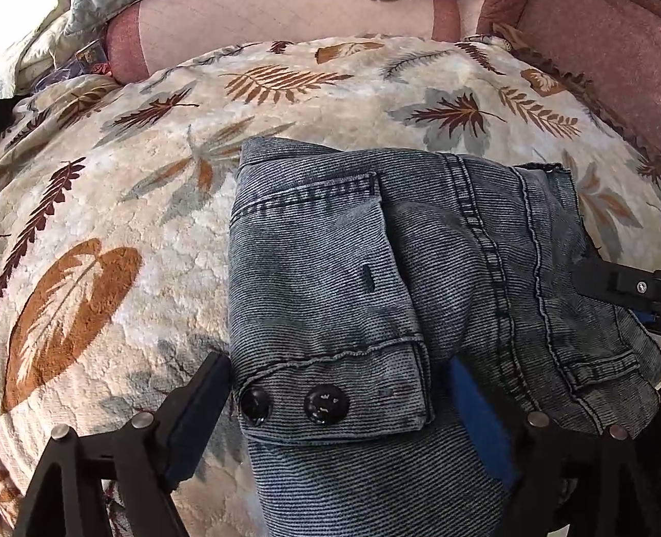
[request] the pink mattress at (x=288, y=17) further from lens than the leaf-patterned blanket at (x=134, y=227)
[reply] Yes.
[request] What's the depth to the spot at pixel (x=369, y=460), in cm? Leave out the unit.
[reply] 8.3
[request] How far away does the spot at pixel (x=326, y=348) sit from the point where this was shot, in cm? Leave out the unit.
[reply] 10.7
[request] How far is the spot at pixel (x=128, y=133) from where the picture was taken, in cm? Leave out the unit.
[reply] 29.8
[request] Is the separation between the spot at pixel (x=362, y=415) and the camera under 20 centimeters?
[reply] Yes.
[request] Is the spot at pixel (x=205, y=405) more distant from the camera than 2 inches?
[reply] Yes.
